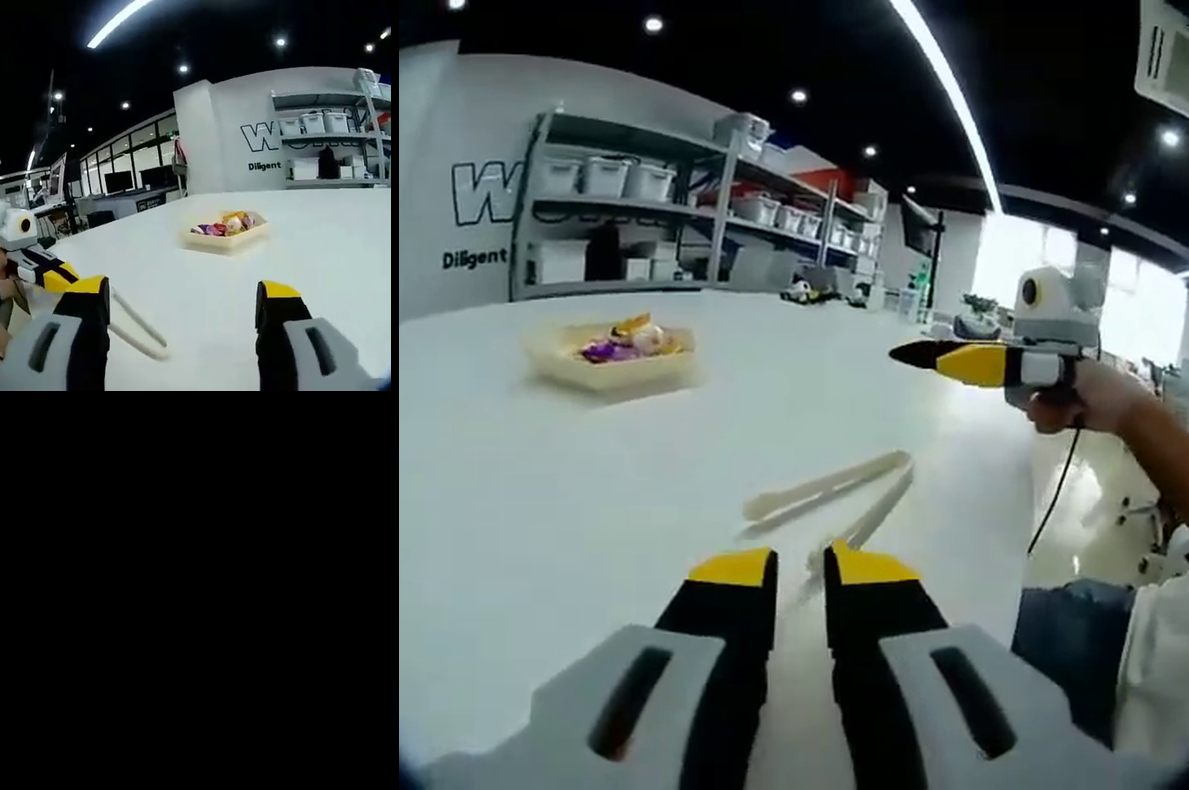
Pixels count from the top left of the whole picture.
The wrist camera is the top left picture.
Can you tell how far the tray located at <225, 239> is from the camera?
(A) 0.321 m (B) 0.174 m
(A) 0.321 m

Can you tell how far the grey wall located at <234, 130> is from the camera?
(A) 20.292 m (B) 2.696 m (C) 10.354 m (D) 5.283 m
(B) 2.696 m

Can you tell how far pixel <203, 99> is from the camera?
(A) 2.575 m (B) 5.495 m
(A) 2.575 m

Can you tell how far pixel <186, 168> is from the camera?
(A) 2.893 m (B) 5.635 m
(A) 2.893 m

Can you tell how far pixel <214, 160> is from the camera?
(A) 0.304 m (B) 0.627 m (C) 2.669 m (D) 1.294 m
(C) 2.669 m

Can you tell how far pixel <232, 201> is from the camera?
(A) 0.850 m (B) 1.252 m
(A) 0.850 m

